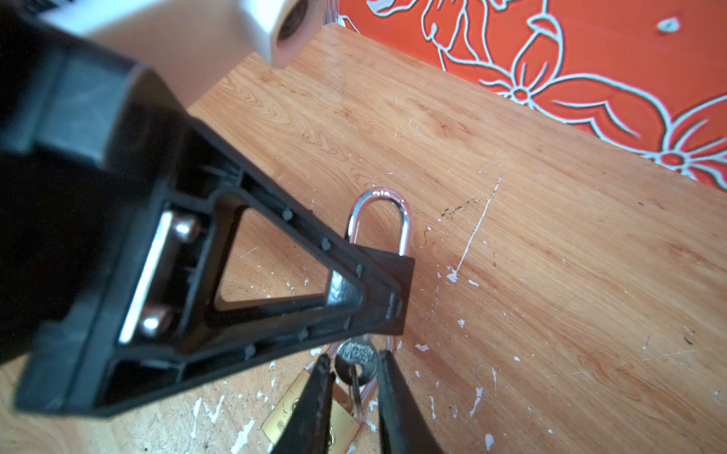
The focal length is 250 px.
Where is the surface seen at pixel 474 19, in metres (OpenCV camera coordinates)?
(0.219, -0.341, 0.465)

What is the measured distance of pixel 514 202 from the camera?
12.74 inches

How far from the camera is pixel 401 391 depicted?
0.237ft

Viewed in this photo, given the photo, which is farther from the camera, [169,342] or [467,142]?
[467,142]

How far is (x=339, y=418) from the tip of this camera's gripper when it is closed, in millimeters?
122

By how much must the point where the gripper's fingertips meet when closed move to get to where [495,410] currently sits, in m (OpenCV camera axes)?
(0.112, 0.091, 0.107)

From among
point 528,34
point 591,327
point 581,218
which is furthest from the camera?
point 528,34

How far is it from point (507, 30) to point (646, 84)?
0.212 m

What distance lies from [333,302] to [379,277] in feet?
0.061

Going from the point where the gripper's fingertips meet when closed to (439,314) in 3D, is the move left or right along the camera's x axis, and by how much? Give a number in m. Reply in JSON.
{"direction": "right", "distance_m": 0.081}

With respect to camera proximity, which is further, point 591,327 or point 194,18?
point 591,327

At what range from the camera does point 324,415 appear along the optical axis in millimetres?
72

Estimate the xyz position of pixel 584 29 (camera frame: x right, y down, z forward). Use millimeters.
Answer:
(340, -262, 377)

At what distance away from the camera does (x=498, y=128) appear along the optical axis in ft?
1.350

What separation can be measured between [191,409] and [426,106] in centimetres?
47.5

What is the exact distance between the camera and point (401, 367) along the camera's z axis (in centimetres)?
21.6

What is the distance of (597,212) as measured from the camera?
318 millimetres

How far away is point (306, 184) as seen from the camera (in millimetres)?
332

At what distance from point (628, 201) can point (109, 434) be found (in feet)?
1.894

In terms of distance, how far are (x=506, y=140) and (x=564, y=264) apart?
200mm

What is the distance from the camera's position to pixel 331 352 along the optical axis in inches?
7.37

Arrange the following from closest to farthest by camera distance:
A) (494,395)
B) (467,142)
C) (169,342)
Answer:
(169,342) → (494,395) → (467,142)

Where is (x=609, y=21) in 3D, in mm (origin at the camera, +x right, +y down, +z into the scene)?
(357, -258, 357)

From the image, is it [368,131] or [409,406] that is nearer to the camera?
[409,406]

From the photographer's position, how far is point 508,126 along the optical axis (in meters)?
0.416

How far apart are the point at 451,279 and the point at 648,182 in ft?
1.091

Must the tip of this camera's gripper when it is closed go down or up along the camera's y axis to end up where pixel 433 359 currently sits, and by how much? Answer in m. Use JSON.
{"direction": "down", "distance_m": 0.064}
